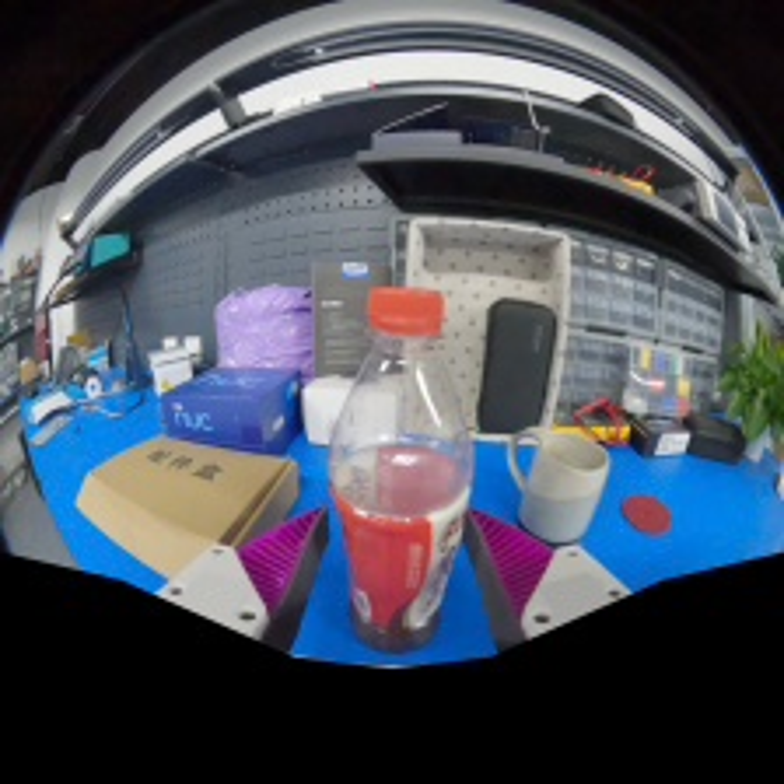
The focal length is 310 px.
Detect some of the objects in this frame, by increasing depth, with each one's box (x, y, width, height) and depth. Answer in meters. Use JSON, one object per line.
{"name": "plastic bottle", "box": [329, 287, 143, 364], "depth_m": 0.103}
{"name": "brown cardboard box", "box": [77, 438, 221, 140], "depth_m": 0.208}
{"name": "beige ceramic mug", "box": [508, 427, 101, 119], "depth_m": 0.221}
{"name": "blue box", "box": [161, 368, 140, 87], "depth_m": 0.366}
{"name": "black power bank", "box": [476, 298, 80, 136], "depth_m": 0.422}
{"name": "white box", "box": [301, 374, 53, 70], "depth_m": 0.453}
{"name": "white box", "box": [406, 217, 164, 224], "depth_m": 0.473}
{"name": "gray box", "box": [312, 262, 80, 116], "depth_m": 0.498}
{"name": "purple plastic bag", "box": [214, 284, 98, 98], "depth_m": 0.515}
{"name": "white box", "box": [147, 346, 45, 50], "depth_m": 0.678}

